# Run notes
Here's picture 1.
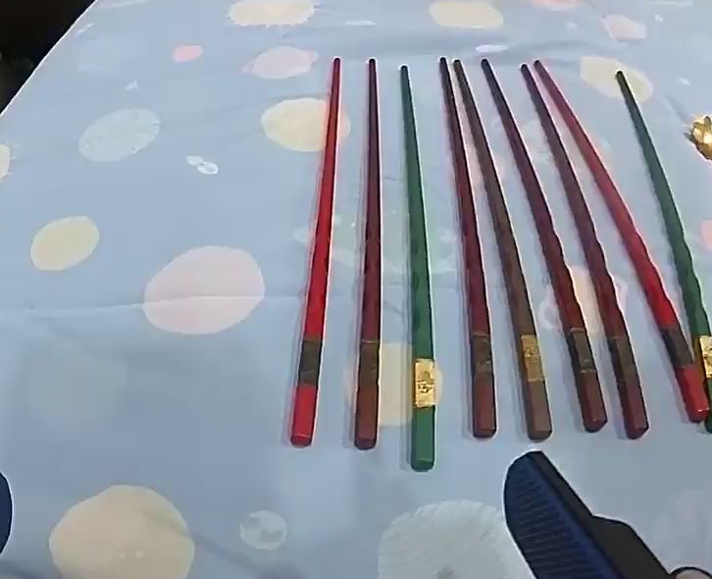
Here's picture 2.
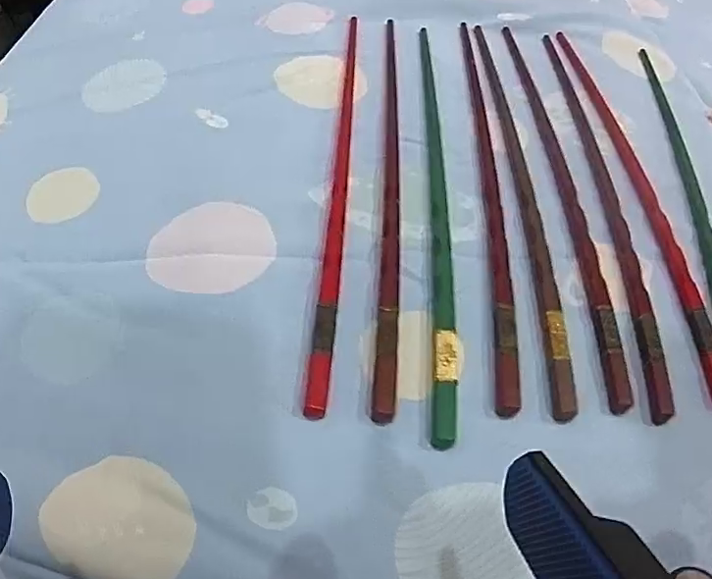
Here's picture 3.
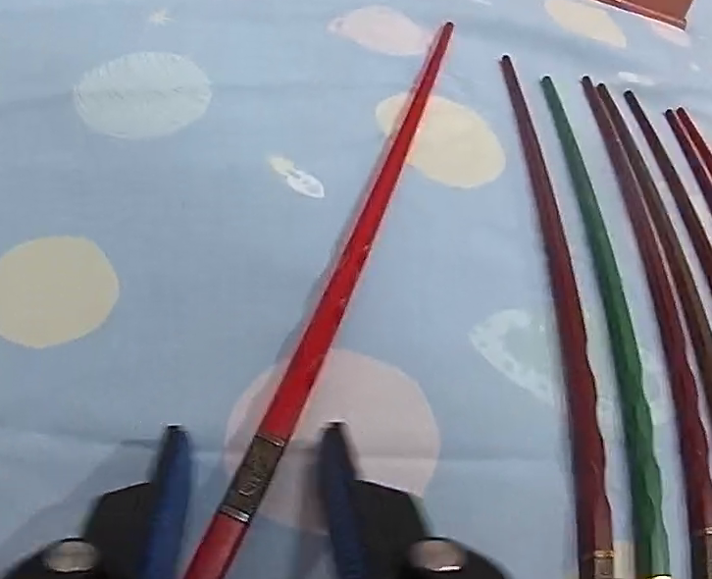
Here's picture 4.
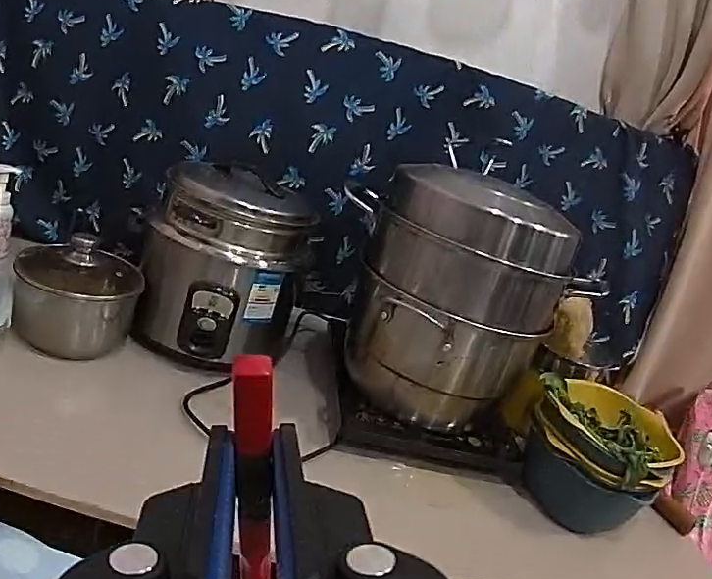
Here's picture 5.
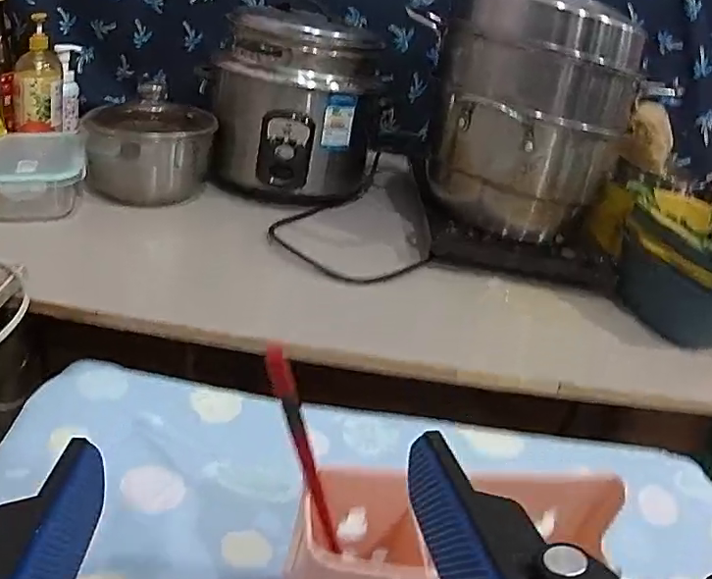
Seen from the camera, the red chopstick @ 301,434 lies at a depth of 25 cm.
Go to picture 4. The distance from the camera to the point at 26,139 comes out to 98 cm.
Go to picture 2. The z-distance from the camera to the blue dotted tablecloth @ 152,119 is 27 cm.
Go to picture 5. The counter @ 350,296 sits 66 cm from the camera.
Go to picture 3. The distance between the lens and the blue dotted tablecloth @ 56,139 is 16 cm.
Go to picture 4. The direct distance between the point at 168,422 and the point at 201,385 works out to 12 cm.
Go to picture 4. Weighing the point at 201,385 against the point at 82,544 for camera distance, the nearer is the point at 82,544.
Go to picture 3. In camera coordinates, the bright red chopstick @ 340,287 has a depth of 16 cm.
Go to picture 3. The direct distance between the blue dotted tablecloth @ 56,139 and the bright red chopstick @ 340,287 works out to 10 cm.
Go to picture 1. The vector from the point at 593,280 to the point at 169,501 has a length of 18 cm.
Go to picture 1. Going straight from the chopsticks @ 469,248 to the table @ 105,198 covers 17 cm.
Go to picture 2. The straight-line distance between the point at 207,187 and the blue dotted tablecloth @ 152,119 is 6 cm.
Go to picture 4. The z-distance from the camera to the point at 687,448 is 99 cm.
